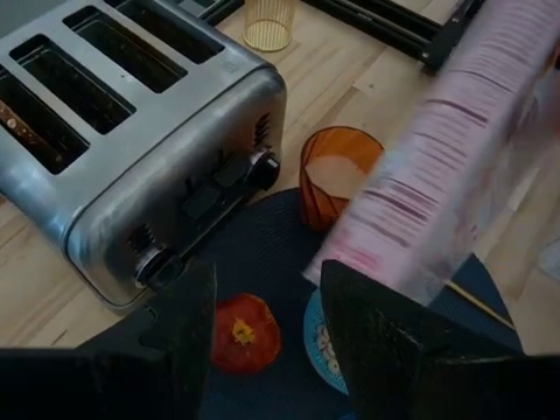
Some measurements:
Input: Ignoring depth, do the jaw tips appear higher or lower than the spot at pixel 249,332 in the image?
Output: higher
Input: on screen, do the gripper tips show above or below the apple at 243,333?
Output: above
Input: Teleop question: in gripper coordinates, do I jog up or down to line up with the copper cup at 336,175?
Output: down
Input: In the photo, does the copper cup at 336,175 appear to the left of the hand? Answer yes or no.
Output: no
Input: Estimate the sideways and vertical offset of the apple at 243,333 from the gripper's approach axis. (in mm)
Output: 7 mm left, 159 mm down
